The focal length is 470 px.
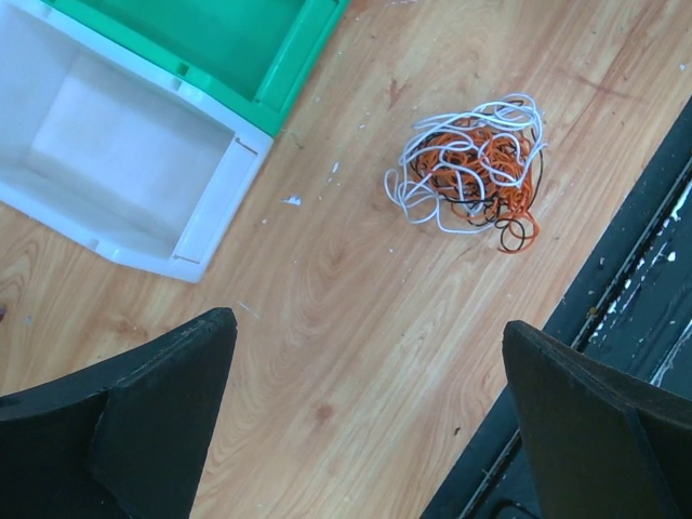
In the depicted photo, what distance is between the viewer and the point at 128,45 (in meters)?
0.291

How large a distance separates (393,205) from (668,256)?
0.232 m

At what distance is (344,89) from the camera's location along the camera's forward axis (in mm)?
367

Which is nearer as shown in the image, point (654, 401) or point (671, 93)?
point (654, 401)

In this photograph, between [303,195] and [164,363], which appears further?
[303,195]

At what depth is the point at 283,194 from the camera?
14.66 inches

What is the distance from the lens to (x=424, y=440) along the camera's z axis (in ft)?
1.249

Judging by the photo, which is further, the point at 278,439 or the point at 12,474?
the point at 278,439

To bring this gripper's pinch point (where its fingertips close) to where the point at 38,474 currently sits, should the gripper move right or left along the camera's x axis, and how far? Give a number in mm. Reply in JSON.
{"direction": "left", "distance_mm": 48}

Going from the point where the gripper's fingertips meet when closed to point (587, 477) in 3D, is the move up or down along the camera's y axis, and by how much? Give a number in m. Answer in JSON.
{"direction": "down", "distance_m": 0.021}

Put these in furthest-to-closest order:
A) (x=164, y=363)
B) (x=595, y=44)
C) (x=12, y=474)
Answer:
(x=595, y=44), (x=164, y=363), (x=12, y=474)

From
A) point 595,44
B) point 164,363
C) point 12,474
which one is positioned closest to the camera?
point 12,474

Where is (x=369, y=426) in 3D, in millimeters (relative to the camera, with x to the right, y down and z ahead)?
(19, 137, 381)

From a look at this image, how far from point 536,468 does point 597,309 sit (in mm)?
313

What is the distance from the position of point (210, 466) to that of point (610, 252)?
0.374 metres

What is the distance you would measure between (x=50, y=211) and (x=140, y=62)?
109 mm

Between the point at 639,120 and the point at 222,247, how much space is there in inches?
13.76

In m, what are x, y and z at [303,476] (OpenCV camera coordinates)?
(-0.035, 0.179, 0.384)

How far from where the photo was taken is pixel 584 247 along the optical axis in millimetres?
368

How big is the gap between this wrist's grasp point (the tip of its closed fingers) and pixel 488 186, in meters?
0.182

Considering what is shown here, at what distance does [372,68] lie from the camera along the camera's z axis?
14.39 inches

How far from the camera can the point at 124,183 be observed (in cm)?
37.3

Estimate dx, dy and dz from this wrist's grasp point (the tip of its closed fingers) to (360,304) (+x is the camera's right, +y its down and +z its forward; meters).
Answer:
(0.005, 0.016, 0.227)

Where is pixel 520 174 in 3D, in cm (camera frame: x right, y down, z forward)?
(11.2, -5.5, 29.5)

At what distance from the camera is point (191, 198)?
0.372 meters

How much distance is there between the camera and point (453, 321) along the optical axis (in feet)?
1.229

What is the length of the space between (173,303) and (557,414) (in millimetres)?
335
